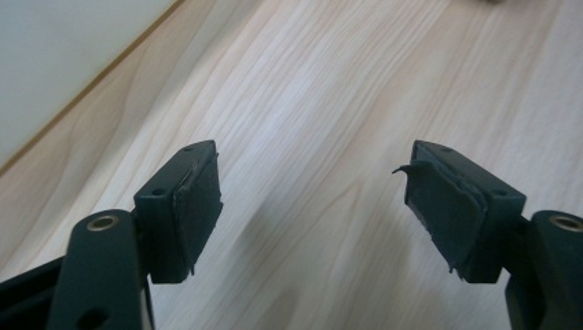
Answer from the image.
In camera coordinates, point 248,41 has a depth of 15.8 cm.
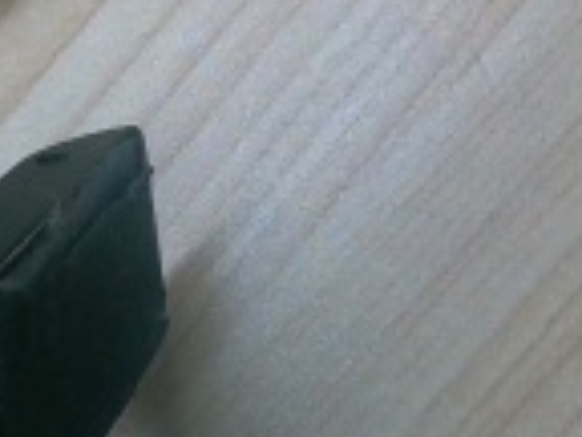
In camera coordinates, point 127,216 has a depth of 8.7 cm.
